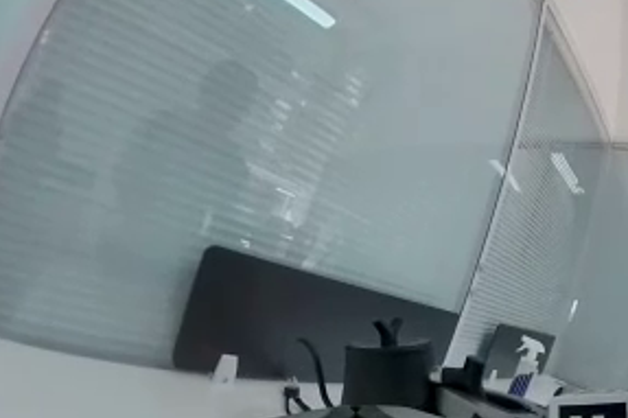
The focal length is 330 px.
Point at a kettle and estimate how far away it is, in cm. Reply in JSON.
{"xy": [390, 364], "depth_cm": 33.2}
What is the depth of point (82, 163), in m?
0.425
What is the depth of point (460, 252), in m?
1.026
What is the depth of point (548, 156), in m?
1.300
